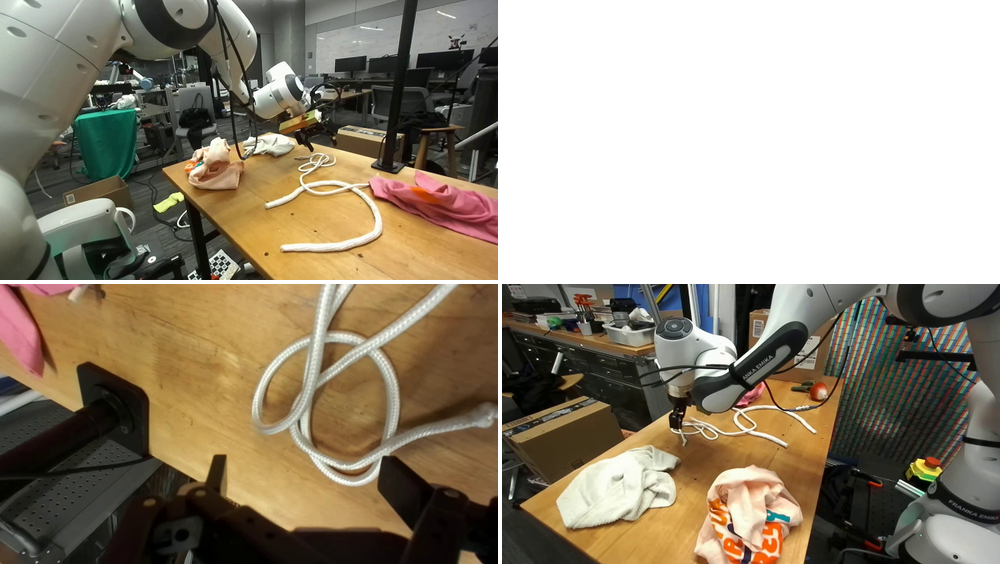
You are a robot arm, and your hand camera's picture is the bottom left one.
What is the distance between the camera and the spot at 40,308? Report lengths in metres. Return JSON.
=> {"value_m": 0.254}
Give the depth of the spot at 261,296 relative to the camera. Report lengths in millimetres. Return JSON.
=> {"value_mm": 165}
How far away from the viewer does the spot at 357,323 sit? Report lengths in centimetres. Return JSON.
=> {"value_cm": 15.1}
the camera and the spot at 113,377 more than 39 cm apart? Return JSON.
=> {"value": false}
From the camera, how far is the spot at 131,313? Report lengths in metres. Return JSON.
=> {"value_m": 0.213}
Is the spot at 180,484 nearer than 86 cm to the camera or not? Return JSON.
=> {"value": false}
